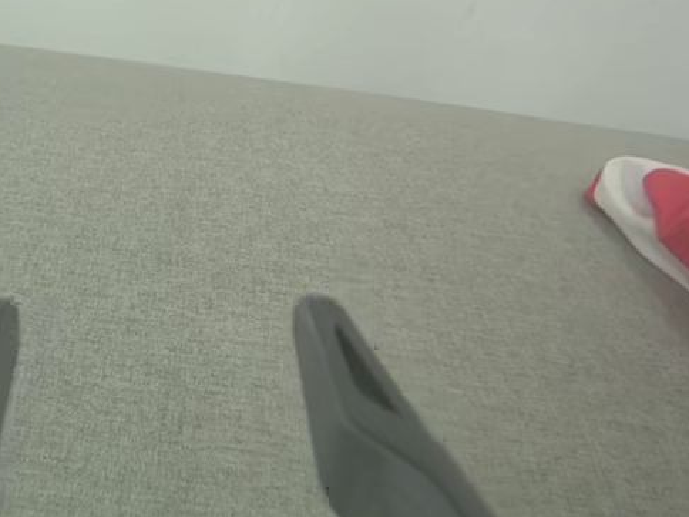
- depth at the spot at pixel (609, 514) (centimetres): 23.0
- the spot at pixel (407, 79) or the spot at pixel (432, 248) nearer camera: spot at pixel (432, 248)
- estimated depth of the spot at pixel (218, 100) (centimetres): 40.6
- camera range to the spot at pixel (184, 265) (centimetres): 26.2
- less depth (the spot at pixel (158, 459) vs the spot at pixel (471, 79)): spot at pixel (158, 459)
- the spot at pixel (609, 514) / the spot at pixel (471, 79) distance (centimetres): 51.6
